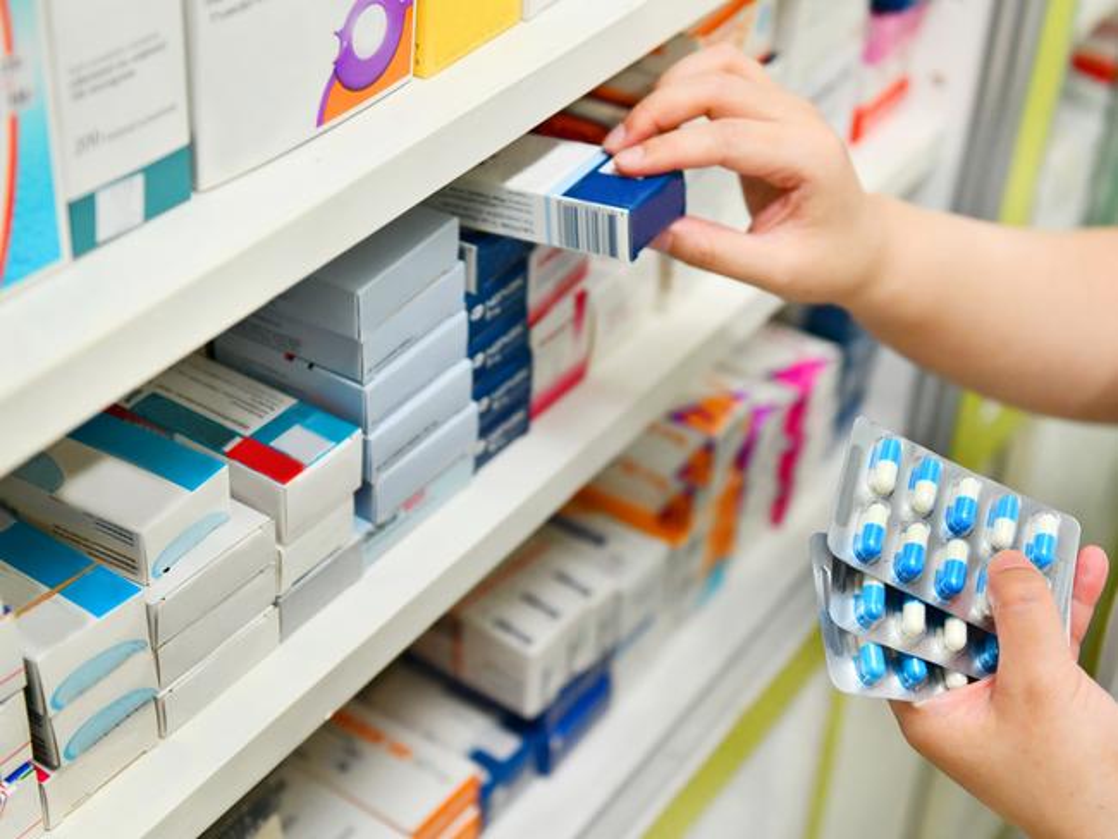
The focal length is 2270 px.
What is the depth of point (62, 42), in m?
0.668
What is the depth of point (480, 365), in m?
0.917
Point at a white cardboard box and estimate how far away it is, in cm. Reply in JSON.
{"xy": [343, 387], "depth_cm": 84.4}
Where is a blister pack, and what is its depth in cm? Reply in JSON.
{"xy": [941, 525], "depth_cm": 83.2}
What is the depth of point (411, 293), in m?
0.847
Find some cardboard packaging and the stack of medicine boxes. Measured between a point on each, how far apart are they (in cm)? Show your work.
Cardboard packaging: at (563, 200), depth: about 84.6 cm
Stack of medicine boxes: at (380, 363), depth: about 84.4 cm
Difference in the image plane: about 9.1 cm
Depth difference = 84.6 - 84.4 = 0.2 cm
Distance = sqrt(difference in the image plane^2 + depth difference^2) = sqrt(9.1^2 + 0.2^2) = 9.1 cm
